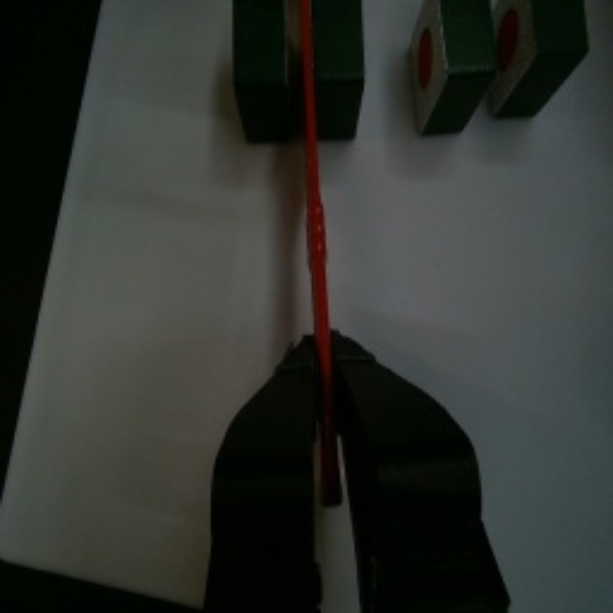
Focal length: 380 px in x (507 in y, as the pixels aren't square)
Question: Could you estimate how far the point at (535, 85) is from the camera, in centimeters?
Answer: 15.5 centimeters

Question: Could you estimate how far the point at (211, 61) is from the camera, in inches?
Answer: 7.3 inches

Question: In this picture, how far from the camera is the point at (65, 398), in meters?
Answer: 0.169 meters

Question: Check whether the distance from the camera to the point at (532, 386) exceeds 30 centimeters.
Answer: no

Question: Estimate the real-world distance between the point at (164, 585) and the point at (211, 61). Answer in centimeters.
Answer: 18.4 centimeters

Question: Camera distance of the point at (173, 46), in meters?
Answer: 0.187 meters

